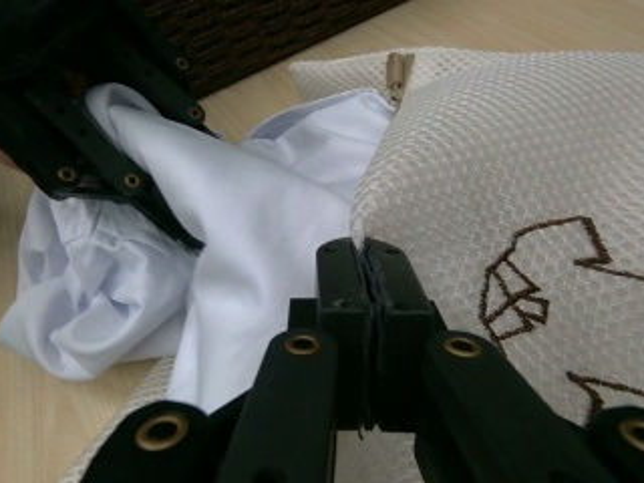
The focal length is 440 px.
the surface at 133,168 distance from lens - 16.0 centimeters
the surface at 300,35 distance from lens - 33.8 centimeters
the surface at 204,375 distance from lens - 13.6 centimeters
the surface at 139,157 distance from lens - 16.0 centimeters
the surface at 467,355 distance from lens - 6.7 centimeters
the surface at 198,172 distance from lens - 14.7 centimeters
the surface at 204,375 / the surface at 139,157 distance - 8.2 centimeters
